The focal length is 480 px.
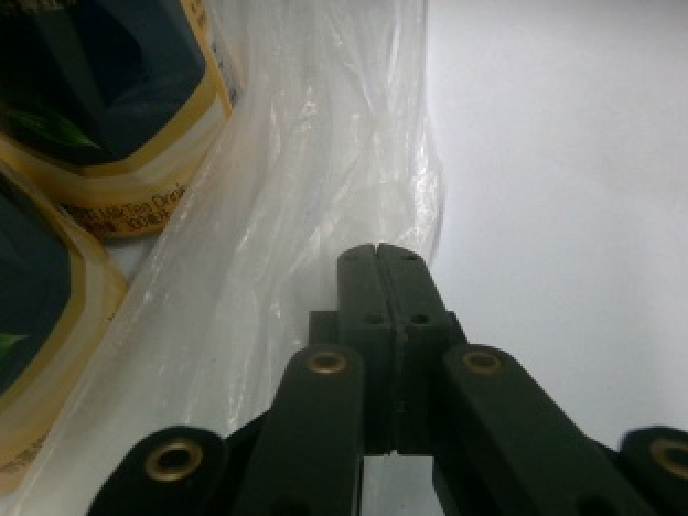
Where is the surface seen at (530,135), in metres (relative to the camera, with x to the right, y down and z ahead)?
(0.054, -0.036, 0.140)

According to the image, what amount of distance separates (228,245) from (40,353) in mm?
45

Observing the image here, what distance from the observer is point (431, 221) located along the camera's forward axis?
0.12 metres

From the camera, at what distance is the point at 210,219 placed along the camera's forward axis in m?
0.11

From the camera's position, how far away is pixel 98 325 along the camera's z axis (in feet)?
0.31

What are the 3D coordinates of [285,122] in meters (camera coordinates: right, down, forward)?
(-0.016, -0.037, 0.130)

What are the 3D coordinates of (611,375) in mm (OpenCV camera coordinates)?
(61, 27, 110)

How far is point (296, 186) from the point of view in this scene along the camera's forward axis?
118 mm

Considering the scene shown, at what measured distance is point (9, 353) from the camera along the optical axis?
2.85 inches

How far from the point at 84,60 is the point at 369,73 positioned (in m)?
0.08

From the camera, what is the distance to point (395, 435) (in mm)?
75

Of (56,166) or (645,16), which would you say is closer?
(56,166)

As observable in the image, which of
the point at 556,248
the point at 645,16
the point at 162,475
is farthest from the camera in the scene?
the point at 645,16

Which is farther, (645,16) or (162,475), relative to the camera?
(645,16)

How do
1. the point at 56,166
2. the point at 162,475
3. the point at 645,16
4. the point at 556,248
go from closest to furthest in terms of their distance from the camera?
the point at 162,475
the point at 56,166
the point at 556,248
the point at 645,16

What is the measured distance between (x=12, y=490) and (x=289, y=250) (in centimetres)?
7.3

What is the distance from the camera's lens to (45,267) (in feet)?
0.26

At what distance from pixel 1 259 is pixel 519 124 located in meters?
0.13

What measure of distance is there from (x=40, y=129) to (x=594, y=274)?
12.7 cm

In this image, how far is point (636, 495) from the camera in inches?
1.90

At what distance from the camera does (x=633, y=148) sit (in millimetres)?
140

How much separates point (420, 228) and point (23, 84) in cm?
8.3

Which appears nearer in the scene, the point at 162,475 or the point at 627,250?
the point at 162,475
